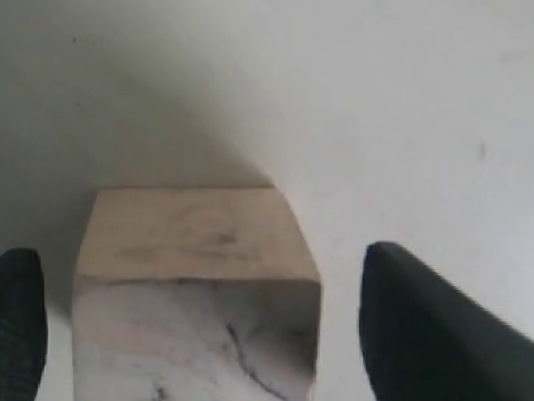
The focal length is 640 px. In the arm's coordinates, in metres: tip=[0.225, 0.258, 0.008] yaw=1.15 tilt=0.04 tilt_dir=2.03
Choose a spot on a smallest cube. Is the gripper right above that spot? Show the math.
Smallest cube: at (197, 297)
Where the gripper would land: (203, 296)
Gap right in the picture ≈ -0.002 m
Gap up in the picture ≈ 0.009 m
Picture right, in the arm's axes = (cos(yaw), sin(yaw)) = (cos(1.15), sin(1.15)) = (0.408, 0.913)
Picture up, in the arm's axes = (-sin(yaw), cos(yaw)) = (-0.913, 0.408)
Move = gap right × picture right + gap up × picture up = -0.002 × (0.408, 0.913) + 0.009 × (-0.913, 0.408) = (-0.009, 0.002) m
Target = tip + move = (0.225, 0.258) + (-0.009, 0.002) = (0.216, 0.260) m
Length of the move = √((-0.009)² + 0.002²) = 0.009 m
Lined up (within 0.02 m)? 0.009 < 0.02, so yes
